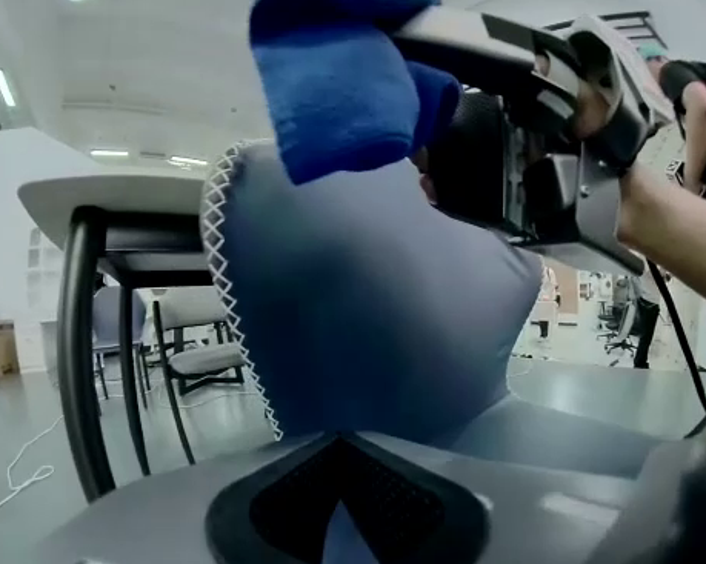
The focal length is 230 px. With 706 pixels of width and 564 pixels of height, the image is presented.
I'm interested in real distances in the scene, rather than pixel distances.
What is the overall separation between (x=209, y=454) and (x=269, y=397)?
3.165 ft

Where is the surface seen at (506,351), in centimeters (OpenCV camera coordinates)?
(23.4, 9.7, 30.5)

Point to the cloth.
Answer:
(333, 71)

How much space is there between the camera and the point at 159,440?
0.735 metres

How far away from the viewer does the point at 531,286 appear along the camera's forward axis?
0.319 m

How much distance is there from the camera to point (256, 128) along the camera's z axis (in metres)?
5.934

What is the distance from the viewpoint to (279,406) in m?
0.166

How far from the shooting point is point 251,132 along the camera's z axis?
608.5cm

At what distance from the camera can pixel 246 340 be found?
156 millimetres

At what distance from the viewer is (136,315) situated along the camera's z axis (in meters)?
1.251

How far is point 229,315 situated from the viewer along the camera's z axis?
15.2cm

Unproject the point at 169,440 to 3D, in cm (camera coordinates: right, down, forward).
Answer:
(-88.0, 72.0, 75.5)
